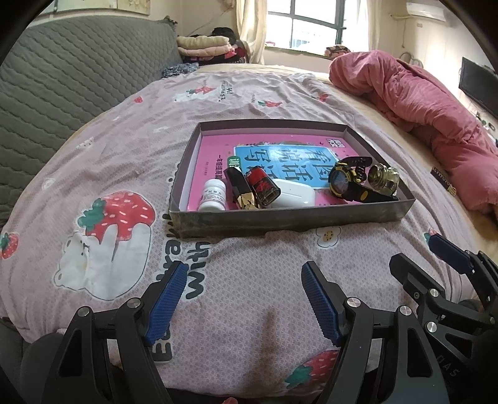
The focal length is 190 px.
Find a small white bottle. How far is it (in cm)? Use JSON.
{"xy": [212, 195], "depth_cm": 18.7}
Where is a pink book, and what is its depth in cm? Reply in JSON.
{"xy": [217, 149], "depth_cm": 30.0}
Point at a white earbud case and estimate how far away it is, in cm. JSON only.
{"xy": [295, 193], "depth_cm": 19.9}
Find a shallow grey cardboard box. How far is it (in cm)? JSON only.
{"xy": [289, 217], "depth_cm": 18.0}
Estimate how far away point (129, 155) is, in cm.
28.6
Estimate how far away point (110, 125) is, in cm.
39.8
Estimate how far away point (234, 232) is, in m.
0.192
